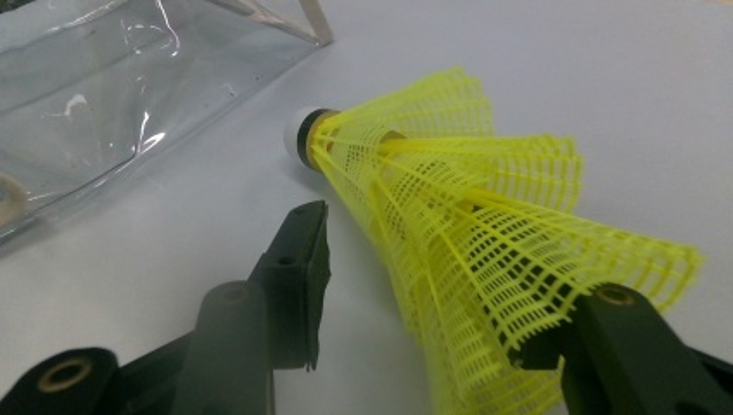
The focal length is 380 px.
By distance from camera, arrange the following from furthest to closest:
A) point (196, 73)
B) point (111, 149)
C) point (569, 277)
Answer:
point (196, 73)
point (111, 149)
point (569, 277)

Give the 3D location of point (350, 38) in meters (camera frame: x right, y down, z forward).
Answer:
(-0.010, -0.107, 0.236)

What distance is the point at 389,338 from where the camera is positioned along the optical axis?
119 mm

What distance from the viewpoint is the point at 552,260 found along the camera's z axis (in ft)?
0.24

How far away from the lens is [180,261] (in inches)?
5.72

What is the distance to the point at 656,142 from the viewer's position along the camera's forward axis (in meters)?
0.16

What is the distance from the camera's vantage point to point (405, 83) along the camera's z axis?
0.20 metres

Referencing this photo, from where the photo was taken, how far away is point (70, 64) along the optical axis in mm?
252

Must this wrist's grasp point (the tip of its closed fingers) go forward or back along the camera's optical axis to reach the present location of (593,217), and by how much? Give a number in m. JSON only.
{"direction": "forward", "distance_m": 0.026}

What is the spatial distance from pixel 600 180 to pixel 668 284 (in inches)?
2.11

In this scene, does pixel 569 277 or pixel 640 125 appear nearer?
pixel 569 277

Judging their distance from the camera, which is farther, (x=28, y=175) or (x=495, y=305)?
(x=28, y=175)

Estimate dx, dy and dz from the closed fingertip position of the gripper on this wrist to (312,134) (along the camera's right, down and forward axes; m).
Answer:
(-0.030, -0.038, 0.036)

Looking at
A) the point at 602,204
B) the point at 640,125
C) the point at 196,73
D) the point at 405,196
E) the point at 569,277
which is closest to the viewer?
the point at 569,277

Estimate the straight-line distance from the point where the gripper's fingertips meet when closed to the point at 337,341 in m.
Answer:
0.04

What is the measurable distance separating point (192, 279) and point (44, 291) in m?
0.06

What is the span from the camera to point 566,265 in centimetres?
7.3

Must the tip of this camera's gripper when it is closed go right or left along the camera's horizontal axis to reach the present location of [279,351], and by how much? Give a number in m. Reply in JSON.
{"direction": "left", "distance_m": 0.027}

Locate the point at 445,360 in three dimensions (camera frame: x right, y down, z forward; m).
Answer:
(0.016, 0.030, 0.074)

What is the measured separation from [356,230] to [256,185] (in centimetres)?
5.3

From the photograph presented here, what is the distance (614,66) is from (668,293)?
135 millimetres

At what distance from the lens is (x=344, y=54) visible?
225 millimetres

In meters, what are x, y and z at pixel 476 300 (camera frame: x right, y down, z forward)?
(0.021, 0.018, 0.072)

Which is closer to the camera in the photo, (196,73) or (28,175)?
(28,175)

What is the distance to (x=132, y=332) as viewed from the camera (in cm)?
12.9

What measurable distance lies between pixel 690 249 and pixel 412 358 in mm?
101

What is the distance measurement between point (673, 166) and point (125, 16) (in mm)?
367
